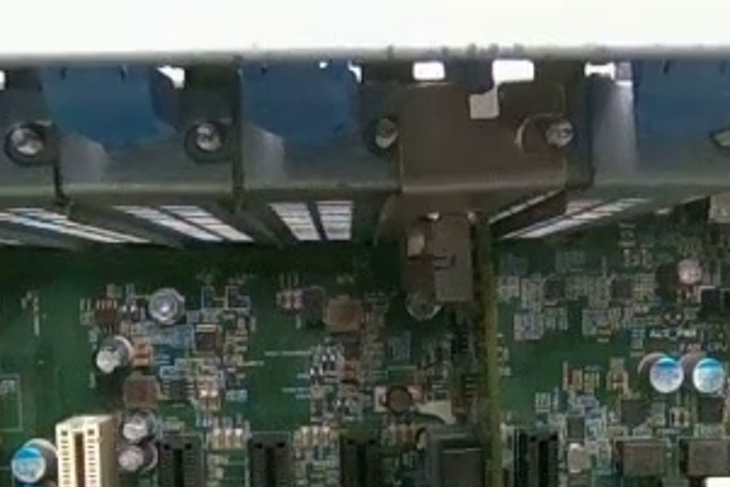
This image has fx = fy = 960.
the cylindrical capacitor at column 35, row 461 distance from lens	21 centimetres
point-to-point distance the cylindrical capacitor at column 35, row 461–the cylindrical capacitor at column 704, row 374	15 centimetres
